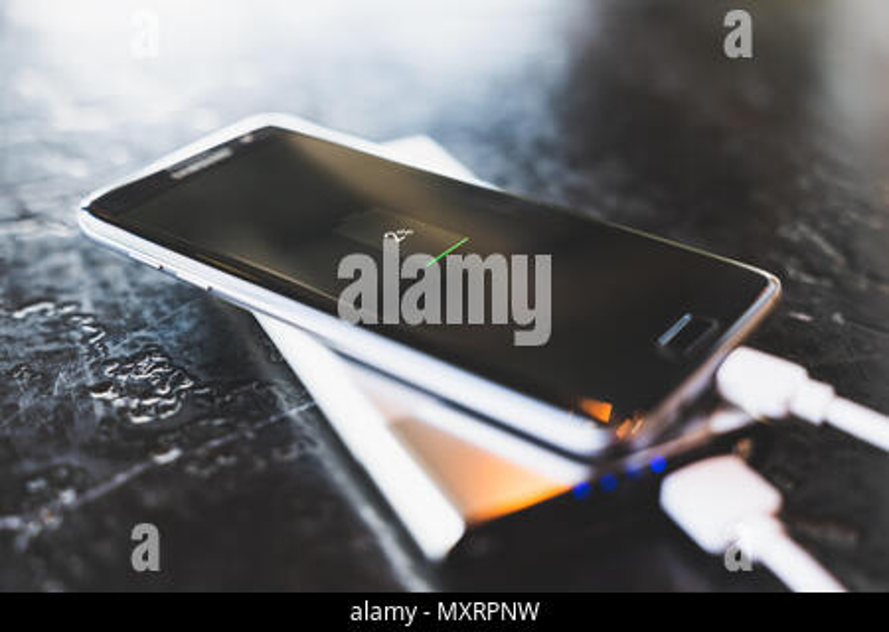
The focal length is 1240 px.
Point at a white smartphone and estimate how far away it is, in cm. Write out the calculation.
Location: (441, 281)
Opposite edges: (97, 192), (720, 358)
Span in pixels = sqrt((720 - 97)^2 + (358 - 192)^2) = 645 px
Actual span: about 12.5 cm
Depth = focal length * actual span / span in pixels = 1240 * 12.5 / 645 = 24.0 cm
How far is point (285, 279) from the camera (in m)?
0.240
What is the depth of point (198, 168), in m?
0.272
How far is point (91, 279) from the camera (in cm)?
27.0
